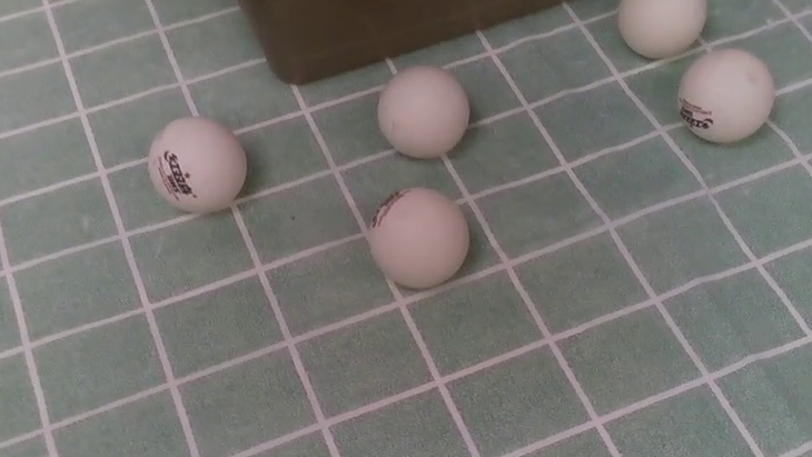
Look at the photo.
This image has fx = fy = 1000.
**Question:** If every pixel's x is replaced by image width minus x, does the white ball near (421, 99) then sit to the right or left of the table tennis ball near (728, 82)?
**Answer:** right

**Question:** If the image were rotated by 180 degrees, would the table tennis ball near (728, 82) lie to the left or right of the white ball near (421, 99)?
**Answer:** left

